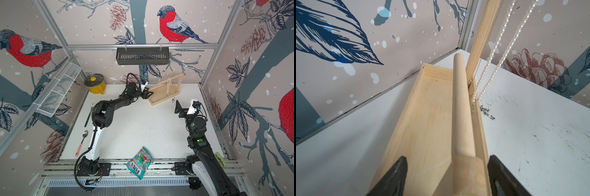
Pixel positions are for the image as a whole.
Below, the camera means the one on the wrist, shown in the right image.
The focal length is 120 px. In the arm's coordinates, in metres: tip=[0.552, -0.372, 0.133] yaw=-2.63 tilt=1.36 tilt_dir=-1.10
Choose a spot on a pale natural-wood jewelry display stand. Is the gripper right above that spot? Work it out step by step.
Pale natural-wood jewelry display stand: at (431, 120)
Where the gripper would land: (447, 160)
Error right in the image ≈ -0.016 m
Error up in the image ≈ 0.120 m
Image right, in the arm's axes = (cos(yaw), sin(yaw)) = (cos(-2.63), sin(-2.63)) = (-0.872, -0.490)
Image up, in the arm's axes = (-sin(yaw), cos(yaw)) = (0.490, -0.872)
Move = error right · image right + error up · image up = -0.016 · (-0.872, -0.490) + 0.120 · (0.490, -0.872) = (0.073, -0.097) m
Goal = tip + move = (0.552, -0.372) + (0.073, -0.097) = (0.625, -0.469) m
Length of the move = √(0.073² + (-0.097)²) = 0.121 m
Lined up (within 0.02 m)? 0.121 ≥ 0.02, so no
